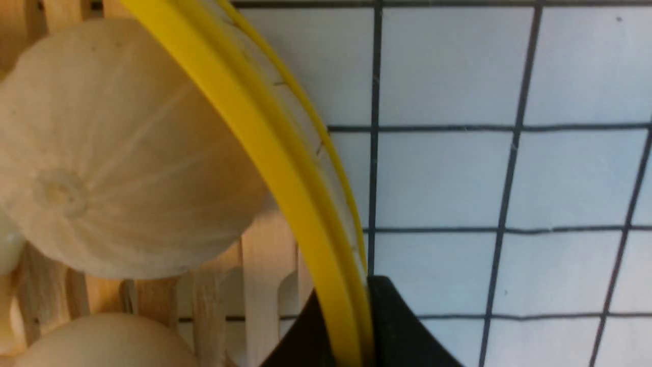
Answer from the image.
* **Distance (the spot at (529, 123), the spot at (394, 26)) (centimeters):** 8.8
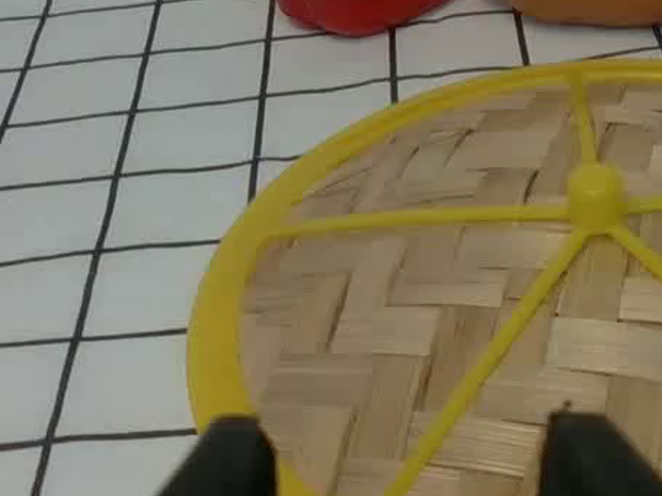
* **Distance (the spot at (232, 240), the spot at (374, 121)) (centimeters):** 6.7
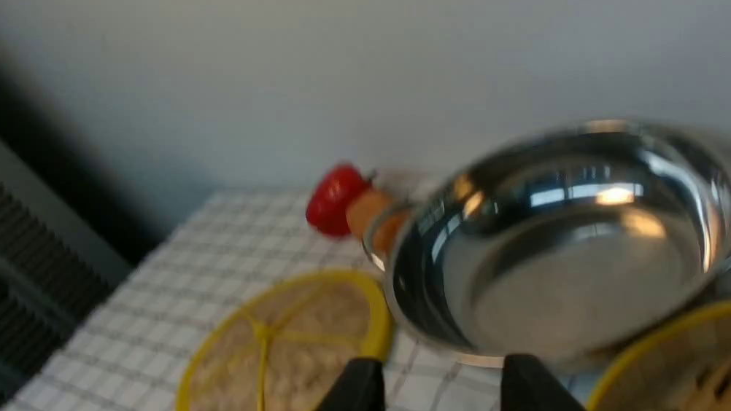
* **Distance (the spot at (41, 68), the spot at (116, 186)) (centimeters):** 22.9
